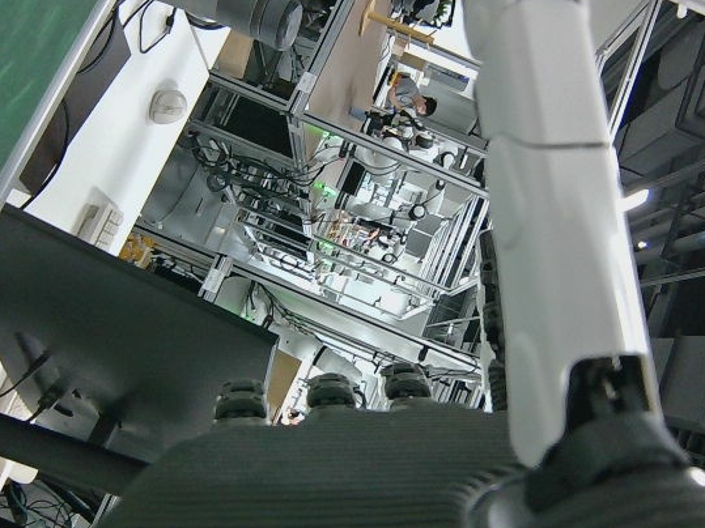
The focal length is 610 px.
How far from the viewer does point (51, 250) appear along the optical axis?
1.613 feet

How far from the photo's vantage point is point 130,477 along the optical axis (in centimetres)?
63.1

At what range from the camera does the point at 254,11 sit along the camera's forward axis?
829mm

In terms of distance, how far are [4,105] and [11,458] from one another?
1.611 feet

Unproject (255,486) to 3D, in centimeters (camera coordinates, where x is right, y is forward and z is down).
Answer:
(-1.4, 9.0, 3.3)

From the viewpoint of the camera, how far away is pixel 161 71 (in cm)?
104.8

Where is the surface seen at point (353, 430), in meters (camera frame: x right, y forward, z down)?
(0.000, 0.104, 0.029)

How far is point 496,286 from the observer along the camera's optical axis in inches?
6.39

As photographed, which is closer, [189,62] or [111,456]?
[111,456]

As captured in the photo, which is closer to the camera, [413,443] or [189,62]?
[413,443]

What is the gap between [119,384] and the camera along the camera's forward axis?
62.2 cm

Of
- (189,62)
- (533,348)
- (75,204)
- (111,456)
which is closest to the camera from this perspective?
(533,348)

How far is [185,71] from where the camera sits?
114.7 cm

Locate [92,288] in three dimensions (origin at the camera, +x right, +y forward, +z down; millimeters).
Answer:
(-214, 505, 20)

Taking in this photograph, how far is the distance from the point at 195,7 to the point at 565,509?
0.90 meters

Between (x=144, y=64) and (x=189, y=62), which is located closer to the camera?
(x=144, y=64)

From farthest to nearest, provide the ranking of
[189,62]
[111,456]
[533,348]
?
[189,62] > [111,456] > [533,348]

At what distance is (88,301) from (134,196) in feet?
2.19

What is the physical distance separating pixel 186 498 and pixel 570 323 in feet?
0.20

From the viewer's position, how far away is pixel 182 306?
1.563 feet

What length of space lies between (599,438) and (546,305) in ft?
0.06

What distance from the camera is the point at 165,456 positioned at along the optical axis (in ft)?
0.32

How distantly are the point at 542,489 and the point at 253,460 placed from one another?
0.04 m
